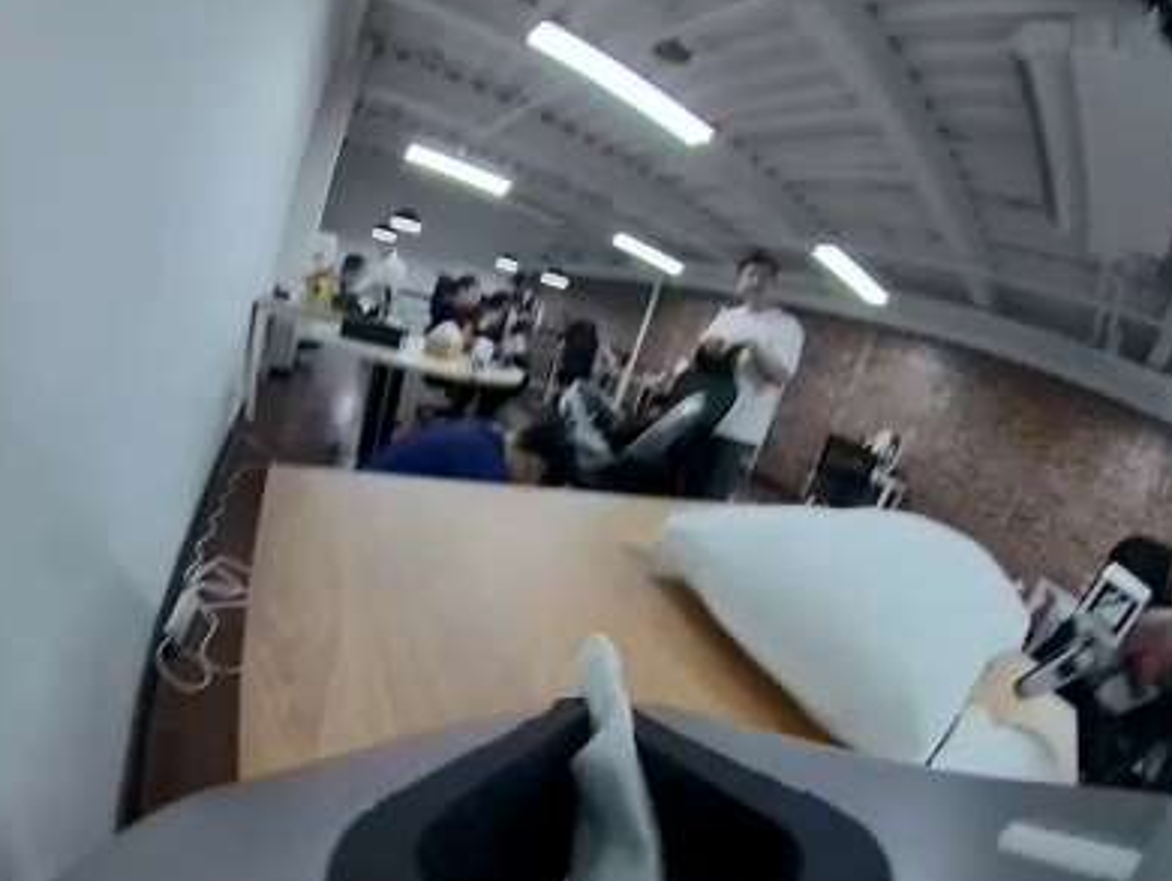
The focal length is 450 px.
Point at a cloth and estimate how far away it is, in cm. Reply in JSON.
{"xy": [452, 446], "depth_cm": 130.5}
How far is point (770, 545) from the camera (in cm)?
47.1
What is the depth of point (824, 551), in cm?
45.4
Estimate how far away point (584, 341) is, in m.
4.952
